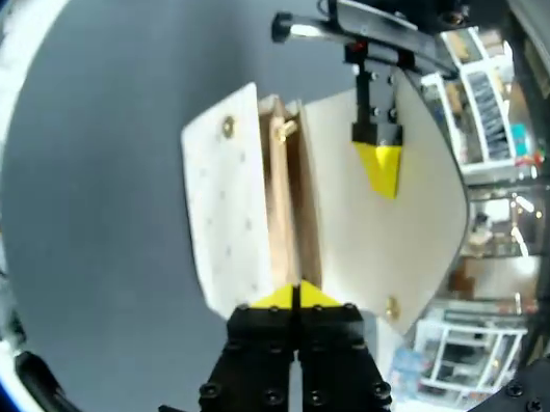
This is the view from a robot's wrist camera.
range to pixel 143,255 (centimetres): 21.7
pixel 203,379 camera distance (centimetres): 23.2
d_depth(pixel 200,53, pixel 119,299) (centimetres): 6.8
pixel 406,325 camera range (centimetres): 12.7
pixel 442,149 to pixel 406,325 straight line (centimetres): 12.6
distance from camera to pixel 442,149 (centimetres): 9.0
